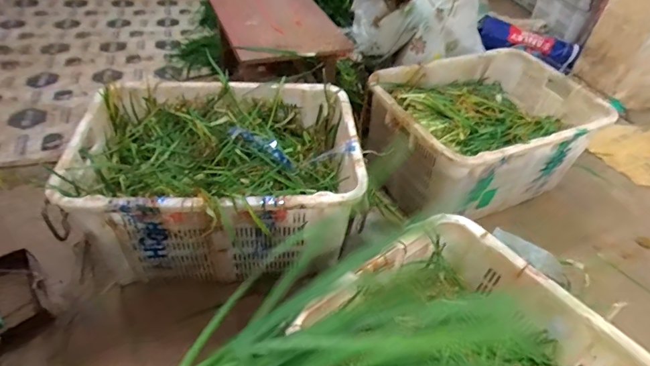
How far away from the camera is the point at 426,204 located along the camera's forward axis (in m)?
1.295

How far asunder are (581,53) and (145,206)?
7.445ft

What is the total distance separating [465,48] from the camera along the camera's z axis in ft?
5.799

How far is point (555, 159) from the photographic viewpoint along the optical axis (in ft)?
4.365

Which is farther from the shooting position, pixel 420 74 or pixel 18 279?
pixel 420 74

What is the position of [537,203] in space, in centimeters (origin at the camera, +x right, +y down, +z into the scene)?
(75.7, 7.3, 149.4)

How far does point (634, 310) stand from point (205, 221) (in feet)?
4.017

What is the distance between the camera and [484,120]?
1332mm

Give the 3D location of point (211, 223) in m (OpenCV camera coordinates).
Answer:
(-0.257, 0.092, 0.948)

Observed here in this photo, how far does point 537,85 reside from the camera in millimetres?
1632

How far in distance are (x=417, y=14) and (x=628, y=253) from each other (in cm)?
108.6

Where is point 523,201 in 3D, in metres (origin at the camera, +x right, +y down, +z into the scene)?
(0.693, 0.065, 1.469)

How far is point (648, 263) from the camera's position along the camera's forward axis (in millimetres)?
1345

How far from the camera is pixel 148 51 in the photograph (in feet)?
7.782

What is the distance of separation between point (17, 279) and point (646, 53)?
8.324 ft

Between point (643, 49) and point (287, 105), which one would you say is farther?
point (643, 49)

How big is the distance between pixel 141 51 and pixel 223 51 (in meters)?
0.561

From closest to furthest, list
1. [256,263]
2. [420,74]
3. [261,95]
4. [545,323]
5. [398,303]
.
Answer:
[545,323] < [398,303] < [256,263] < [261,95] < [420,74]

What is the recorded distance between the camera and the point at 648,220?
4.815 ft

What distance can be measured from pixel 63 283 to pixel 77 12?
6.001 ft

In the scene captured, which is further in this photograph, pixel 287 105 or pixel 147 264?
pixel 287 105

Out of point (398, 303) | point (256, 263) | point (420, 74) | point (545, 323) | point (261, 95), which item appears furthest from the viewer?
point (420, 74)

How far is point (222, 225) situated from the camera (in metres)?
0.979
